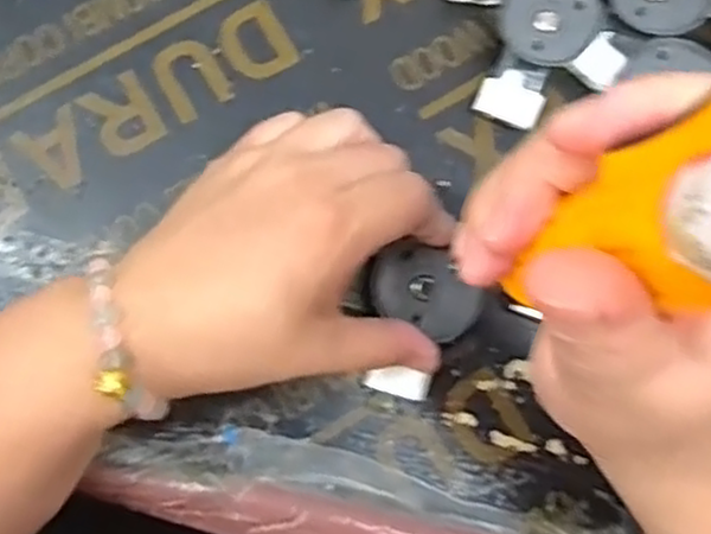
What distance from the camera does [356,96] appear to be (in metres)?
0.368

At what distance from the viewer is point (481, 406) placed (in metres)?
0.362

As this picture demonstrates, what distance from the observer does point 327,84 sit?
1.207 ft

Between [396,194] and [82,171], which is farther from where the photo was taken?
[82,171]

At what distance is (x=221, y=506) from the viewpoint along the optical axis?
343mm

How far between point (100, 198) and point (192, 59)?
7.7 centimetres

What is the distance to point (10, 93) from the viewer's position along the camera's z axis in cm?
35.7

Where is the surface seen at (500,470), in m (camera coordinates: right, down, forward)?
(0.059, 0.083, 0.356)

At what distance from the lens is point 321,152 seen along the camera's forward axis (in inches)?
11.83

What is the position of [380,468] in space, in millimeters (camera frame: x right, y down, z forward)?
(9, 83, 355)

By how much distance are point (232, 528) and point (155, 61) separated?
0.683ft

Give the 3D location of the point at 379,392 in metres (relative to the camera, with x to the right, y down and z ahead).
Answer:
(0.009, 0.052, 0.357)

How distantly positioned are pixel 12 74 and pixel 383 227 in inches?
7.78

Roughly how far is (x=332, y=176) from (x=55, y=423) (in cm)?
12.8

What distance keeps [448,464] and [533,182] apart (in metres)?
0.180

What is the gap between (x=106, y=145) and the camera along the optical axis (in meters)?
0.356

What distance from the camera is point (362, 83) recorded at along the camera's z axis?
0.370 metres

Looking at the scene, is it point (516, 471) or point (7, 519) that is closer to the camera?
point (7, 519)

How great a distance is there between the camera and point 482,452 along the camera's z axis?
0.359 metres

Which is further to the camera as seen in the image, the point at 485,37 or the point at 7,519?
the point at 485,37

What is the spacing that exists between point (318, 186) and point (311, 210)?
11 millimetres
